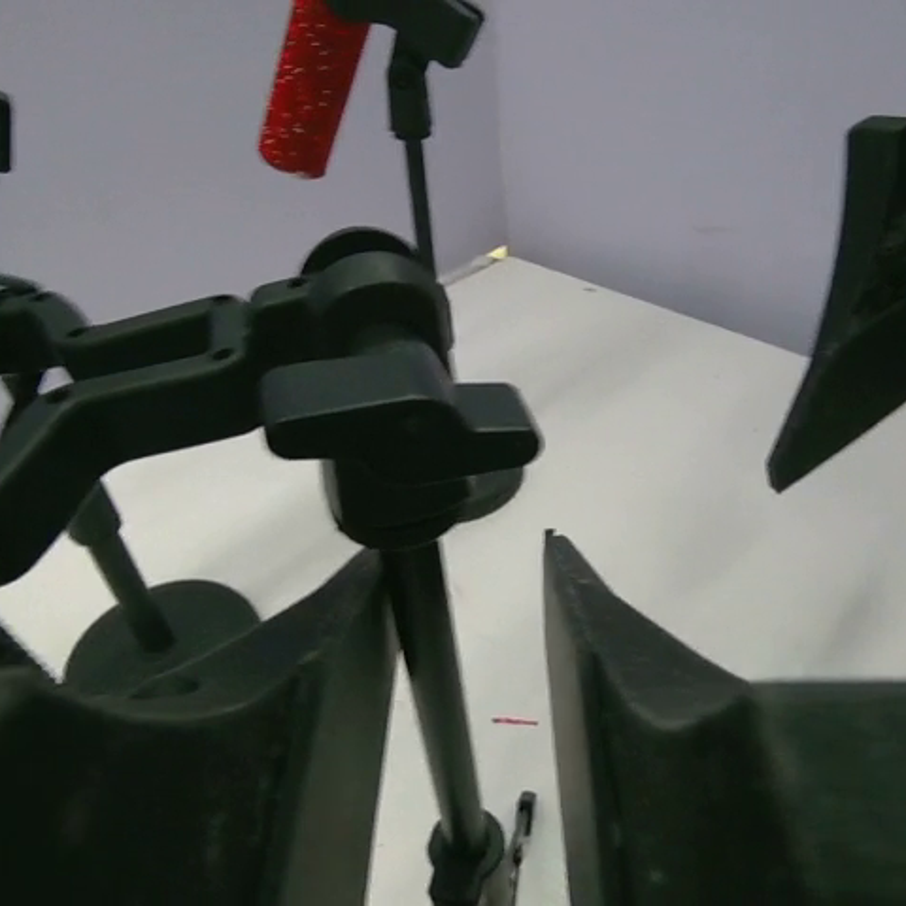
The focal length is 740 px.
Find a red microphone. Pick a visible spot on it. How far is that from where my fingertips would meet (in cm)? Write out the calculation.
Where the fingertips would meet: at (473, 555), depth ≈ 14.9 cm
Red microphone: at (321, 48), depth ≈ 36.3 cm
Ahead = object depth - fingertip depth = 36.3 - 14.9 = 21.4 cm
Right of the fingertips ≈ -8.4 cm
Down from the fingertips ≈ -22.4 cm
Distance = √(ahead² + right² + down²) = √(21.4² + (-8.4)² + (-22.4)²) = 32.1 cm
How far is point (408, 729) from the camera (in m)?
0.388
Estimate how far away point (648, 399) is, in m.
0.614
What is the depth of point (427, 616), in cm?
12.4
